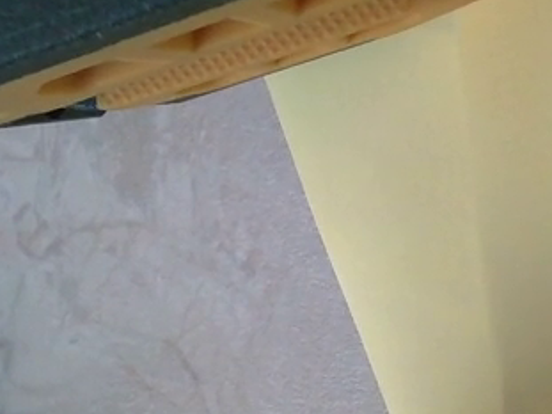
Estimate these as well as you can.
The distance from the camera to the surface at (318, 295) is 13.1 cm.
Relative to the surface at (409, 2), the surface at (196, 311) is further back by 9.8 cm.
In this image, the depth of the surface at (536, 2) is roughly 8.1 cm.
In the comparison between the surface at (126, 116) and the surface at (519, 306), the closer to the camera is the surface at (519, 306).
